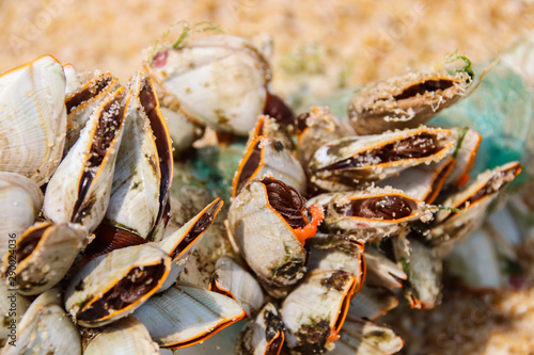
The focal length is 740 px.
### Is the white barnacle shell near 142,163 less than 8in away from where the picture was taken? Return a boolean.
True

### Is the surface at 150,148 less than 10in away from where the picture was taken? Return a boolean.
True

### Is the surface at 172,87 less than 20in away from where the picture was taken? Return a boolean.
True

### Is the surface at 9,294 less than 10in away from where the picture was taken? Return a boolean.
True

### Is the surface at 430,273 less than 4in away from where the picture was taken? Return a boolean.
False

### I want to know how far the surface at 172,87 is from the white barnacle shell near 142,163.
~0.040m

